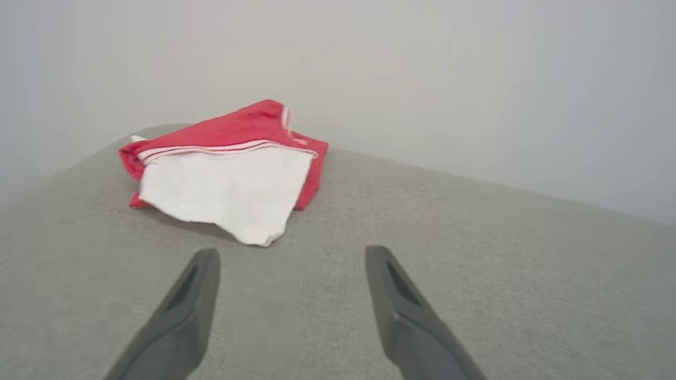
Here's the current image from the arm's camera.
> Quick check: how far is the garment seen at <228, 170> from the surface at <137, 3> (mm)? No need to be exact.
Going straight from the garment seen at <228, 170> to the surface at <137, 3> covers 479 mm.
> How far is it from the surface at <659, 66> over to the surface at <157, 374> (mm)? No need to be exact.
The distance from the surface at <659, 66> to the surface at <157, 374> is 757 mm.
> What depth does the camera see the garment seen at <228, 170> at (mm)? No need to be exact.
The garment seen at <228, 170> sits 309 mm from the camera.
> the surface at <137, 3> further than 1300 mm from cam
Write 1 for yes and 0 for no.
0
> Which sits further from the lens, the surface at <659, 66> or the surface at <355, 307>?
Measured from the camera, the farther of the surface at <355, 307> and the surface at <659, 66> is the surface at <659, 66>.
